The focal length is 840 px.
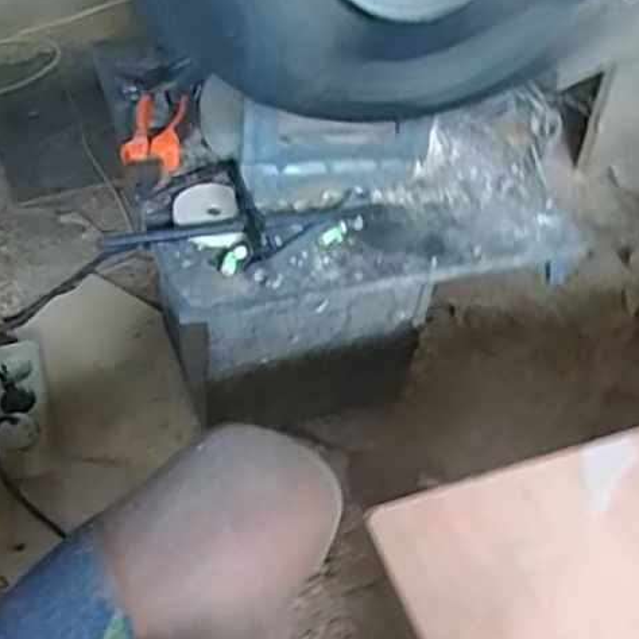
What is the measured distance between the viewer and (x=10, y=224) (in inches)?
45.93

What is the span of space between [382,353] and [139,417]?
0.277 meters

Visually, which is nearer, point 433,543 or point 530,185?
point 433,543

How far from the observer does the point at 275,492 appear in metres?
0.428

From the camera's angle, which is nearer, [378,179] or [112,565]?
[112,565]

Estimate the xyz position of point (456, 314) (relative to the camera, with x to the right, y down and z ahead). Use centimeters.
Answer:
(16.7, -0.5, 108.8)

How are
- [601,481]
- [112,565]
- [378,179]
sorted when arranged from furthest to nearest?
[378,179], [601,481], [112,565]

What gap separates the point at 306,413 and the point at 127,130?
14.67 inches

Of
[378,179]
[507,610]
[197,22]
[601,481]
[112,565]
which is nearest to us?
[112,565]

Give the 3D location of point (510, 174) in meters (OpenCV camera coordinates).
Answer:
(0.156, -0.120, 0.736)

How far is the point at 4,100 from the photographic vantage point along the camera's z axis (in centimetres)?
137.0

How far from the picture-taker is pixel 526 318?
43.36 inches

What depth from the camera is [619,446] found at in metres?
0.514

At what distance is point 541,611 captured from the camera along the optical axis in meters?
0.449

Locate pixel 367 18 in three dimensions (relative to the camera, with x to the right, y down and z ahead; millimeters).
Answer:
(25, -171, 493)

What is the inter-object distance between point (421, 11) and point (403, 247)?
0.206 metres

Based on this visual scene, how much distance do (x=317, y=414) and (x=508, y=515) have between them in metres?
0.476

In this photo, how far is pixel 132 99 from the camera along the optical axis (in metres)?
0.764

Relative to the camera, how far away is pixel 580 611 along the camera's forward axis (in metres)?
0.452

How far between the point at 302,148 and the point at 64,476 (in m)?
0.441

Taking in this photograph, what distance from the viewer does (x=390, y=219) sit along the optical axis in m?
0.673

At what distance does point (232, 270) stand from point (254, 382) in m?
0.259

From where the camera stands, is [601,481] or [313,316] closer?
[601,481]
